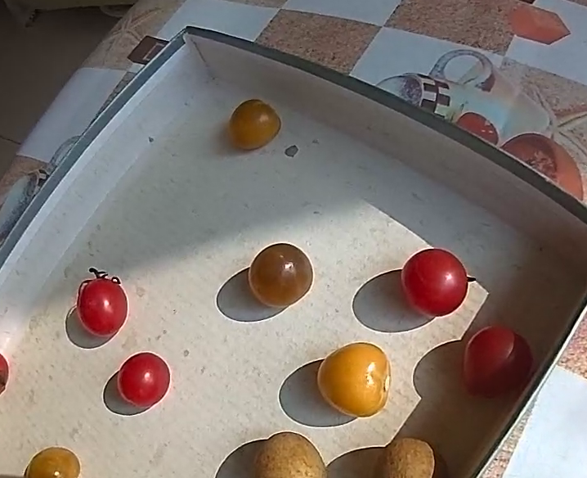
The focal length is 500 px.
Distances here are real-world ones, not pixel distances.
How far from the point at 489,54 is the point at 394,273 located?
126 mm

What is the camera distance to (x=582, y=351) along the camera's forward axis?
0.509ft

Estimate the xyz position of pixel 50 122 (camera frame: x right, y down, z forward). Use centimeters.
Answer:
(-14.8, -7.9, 28.0)

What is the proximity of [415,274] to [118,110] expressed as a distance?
0.517 ft

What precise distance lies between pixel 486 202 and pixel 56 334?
0.642 ft

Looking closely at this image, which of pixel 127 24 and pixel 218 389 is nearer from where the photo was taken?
pixel 218 389

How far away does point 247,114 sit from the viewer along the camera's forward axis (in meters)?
0.213

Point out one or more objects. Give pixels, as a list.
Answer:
- shallow white tray (581, 270)

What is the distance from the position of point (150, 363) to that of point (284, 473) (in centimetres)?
6.8

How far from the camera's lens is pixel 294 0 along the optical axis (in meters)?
0.274

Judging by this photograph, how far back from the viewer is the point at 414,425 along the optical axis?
15.8cm

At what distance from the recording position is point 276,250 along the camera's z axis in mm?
178

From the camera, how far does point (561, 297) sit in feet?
0.536

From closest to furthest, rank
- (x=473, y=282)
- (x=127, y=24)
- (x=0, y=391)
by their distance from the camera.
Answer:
(x=473, y=282), (x=0, y=391), (x=127, y=24)

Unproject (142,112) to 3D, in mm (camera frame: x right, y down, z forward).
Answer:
(-74, -65, 237)

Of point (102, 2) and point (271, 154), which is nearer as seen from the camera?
point (271, 154)

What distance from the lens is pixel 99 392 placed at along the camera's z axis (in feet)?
0.642

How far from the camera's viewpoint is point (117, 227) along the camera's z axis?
0.758 feet
